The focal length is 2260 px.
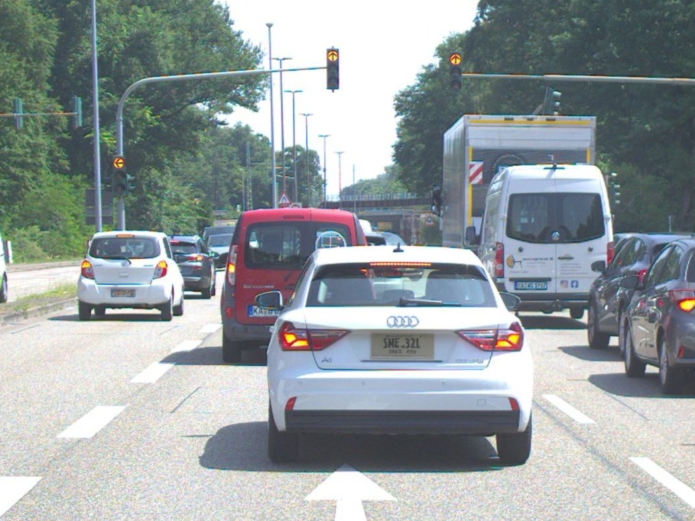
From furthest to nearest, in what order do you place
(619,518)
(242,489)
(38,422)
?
(38,422) → (242,489) → (619,518)

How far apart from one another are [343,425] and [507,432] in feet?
3.37

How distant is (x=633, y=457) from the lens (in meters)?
15.2

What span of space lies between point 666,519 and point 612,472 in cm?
249

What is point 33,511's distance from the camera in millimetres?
12223

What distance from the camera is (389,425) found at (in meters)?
14.0

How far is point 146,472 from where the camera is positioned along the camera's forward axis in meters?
14.0

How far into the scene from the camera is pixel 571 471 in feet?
46.8

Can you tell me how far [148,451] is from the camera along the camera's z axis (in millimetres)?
15285

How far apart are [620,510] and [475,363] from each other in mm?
2005

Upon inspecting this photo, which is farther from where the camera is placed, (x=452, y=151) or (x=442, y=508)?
(x=452, y=151)

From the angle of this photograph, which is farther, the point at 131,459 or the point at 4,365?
the point at 4,365

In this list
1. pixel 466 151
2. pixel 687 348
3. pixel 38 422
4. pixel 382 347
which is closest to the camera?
pixel 382 347

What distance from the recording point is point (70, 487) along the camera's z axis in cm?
1319

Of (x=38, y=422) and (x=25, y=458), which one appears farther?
(x=38, y=422)

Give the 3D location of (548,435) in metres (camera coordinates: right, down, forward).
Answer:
(1.48, 1.29, 16.75)

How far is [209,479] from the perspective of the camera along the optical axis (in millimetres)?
13690

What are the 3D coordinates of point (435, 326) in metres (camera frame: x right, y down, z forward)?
(0.55, 0.41, 14.05)

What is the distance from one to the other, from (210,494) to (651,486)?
2.63 meters

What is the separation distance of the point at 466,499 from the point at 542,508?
612mm

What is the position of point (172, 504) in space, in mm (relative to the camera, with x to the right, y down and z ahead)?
(-962, 1330, 12434)

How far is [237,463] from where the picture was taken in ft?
47.9

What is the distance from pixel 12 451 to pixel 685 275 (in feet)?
29.5
